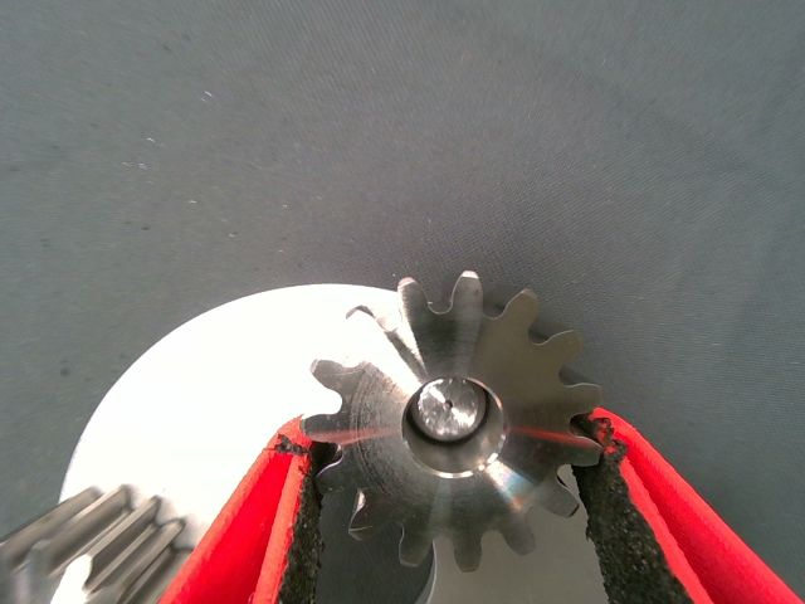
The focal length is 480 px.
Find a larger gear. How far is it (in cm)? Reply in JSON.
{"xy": [459, 485], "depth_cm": 7.6}
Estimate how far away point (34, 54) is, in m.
0.12
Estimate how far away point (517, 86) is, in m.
0.12
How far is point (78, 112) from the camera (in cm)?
11.9
